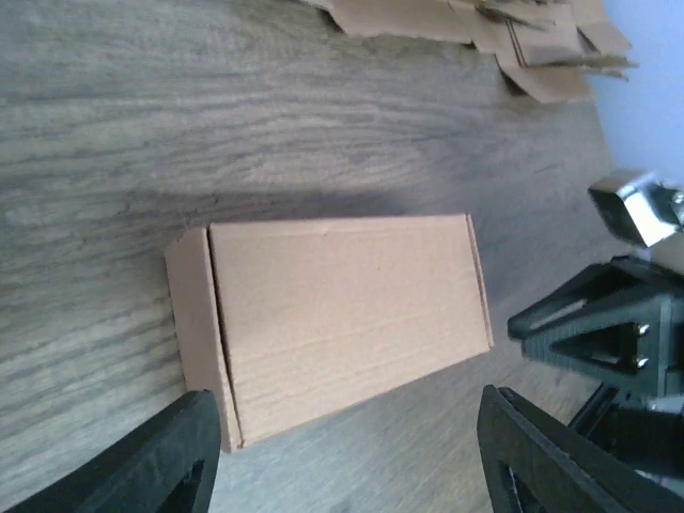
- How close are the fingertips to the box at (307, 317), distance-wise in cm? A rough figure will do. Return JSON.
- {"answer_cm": 10}
